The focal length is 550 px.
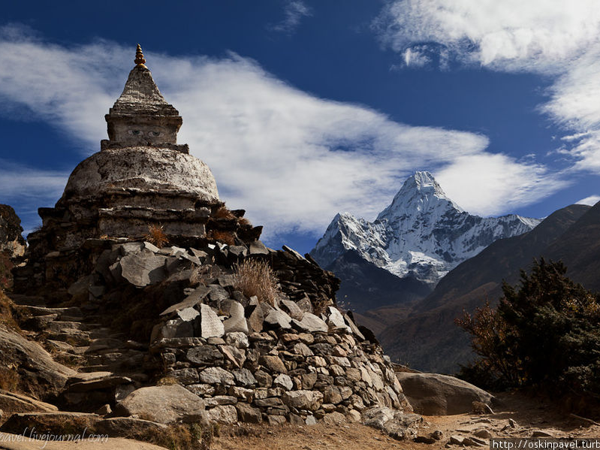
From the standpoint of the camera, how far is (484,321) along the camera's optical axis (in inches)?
658

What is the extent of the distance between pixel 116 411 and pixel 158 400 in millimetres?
451

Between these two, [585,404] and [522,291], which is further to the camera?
[522,291]

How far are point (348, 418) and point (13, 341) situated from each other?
4593 mm

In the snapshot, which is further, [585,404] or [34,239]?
[34,239]

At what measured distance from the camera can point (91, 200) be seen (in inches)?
523

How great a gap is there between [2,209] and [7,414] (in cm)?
2322

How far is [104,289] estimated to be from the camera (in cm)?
993

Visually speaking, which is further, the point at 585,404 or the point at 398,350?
the point at 398,350

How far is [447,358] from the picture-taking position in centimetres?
5883

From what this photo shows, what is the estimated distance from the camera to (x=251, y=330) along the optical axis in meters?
7.85

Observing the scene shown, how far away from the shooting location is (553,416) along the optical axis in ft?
32.4

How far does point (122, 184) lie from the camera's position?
530 inches

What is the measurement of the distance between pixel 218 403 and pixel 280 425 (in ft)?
3.02

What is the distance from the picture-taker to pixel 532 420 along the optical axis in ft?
32.2

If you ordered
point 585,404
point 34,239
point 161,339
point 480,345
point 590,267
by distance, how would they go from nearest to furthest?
point 161,339 → point 585,404 → point 34,239 → point 480,345 → point 590,267

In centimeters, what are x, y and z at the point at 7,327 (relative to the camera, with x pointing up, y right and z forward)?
(-137, -390, 727)

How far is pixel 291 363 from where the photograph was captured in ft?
25.8

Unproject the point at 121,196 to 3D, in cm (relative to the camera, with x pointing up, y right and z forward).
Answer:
(68, -427, 1307)

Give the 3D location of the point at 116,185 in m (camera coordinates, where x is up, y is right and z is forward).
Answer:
(0.98, -4.54, 13.49)

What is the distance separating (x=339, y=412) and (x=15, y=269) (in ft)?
29.4

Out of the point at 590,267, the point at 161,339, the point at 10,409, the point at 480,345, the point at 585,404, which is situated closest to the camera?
the point at 10,409

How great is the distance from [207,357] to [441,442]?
11.9ft
